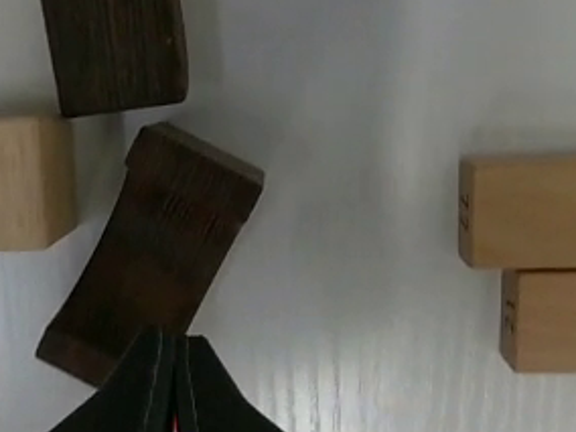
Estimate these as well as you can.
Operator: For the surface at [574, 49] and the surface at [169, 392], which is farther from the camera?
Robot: surface at [574, 49]
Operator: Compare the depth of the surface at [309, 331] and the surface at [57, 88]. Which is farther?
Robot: surface at [309, 331]
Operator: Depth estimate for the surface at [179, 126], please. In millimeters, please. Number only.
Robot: 198
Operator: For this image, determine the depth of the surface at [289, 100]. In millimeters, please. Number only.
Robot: 197
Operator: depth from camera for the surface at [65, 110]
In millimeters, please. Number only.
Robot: 180
